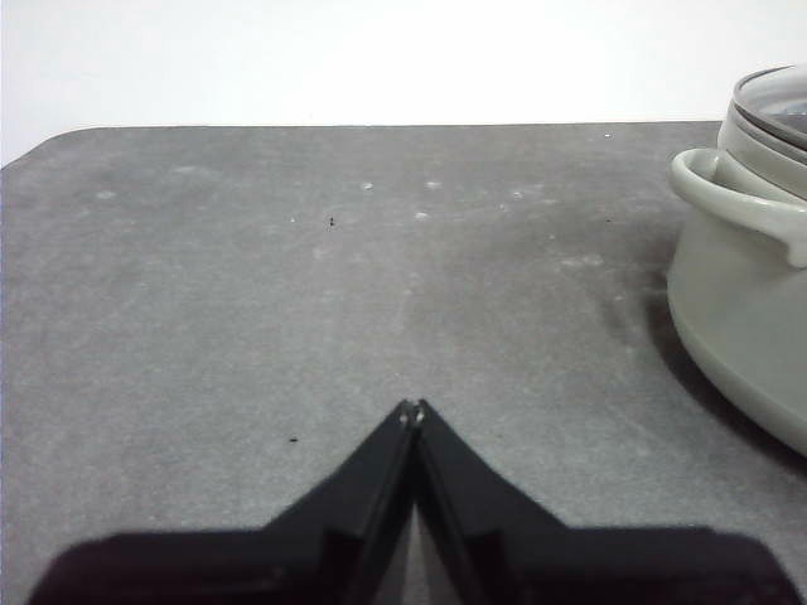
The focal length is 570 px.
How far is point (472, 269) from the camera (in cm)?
41.9
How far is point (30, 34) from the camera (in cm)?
66.4
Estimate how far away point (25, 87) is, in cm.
69.5
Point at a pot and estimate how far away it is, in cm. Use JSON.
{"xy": [738, 271], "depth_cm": 25.6}
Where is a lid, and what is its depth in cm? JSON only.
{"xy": [772, 97], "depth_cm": 31.0}
